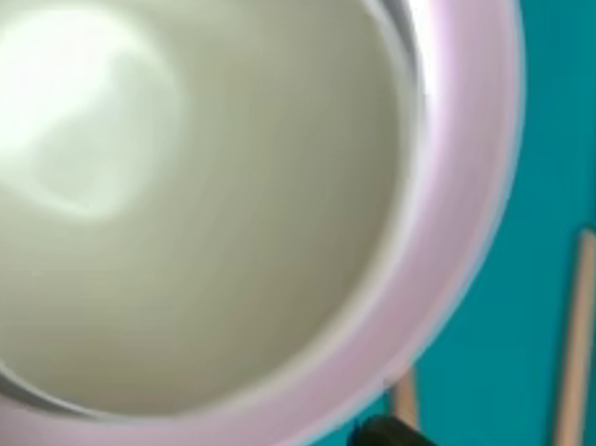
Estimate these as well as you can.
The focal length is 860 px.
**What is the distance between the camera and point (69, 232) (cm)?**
Close to 20.7 centimeters.

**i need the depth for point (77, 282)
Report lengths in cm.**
It's 20.1 centimeters away.

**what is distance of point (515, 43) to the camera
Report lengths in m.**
Its depth is about 0.234 meters.

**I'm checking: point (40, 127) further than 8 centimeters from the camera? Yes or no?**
yes

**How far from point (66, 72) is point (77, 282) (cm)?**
approx 5.1 centimeters

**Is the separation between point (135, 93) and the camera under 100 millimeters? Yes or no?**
no

